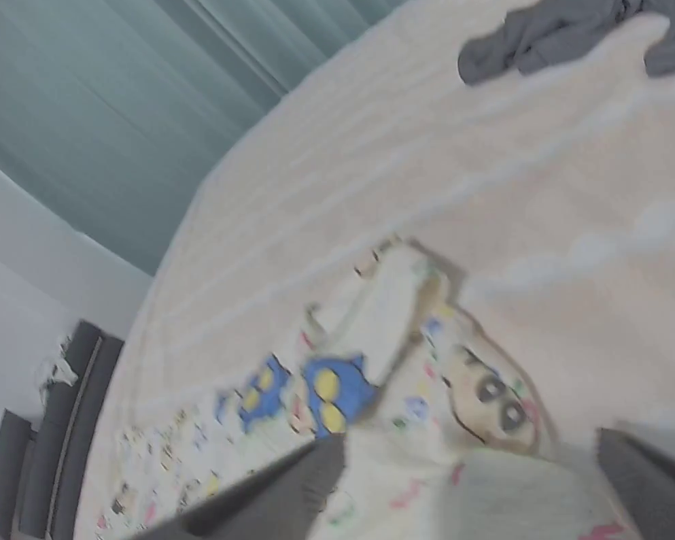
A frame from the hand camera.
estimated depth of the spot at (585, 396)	91 millimetres
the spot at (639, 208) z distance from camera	104 millimetres
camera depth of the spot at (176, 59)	1300 millimetres
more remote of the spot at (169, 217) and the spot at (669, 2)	The spot at (169, 217)
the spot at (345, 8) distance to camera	1070 millimetres
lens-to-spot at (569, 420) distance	92 millimetres
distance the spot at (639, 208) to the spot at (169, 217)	2211 millimetres
